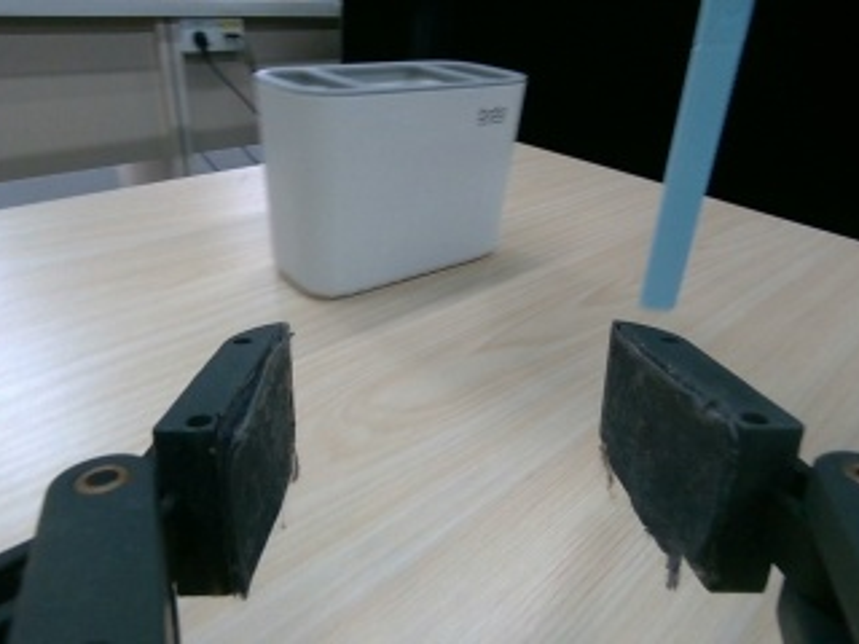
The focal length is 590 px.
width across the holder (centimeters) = 14.5
